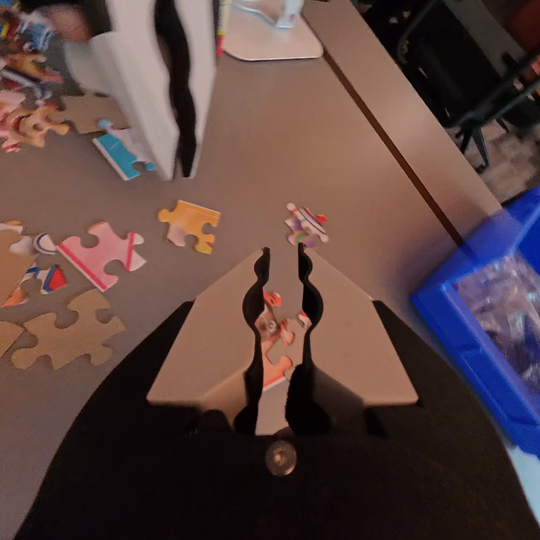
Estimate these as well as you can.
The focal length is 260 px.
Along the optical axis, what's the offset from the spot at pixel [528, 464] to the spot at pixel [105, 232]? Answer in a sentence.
That's about -0.053 m.
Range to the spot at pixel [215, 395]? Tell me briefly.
0.065 m.
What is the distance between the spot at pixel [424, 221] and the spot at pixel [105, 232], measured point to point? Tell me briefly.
Roughly 0.341 m.
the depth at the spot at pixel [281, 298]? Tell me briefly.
Estimated at 0.219 m.
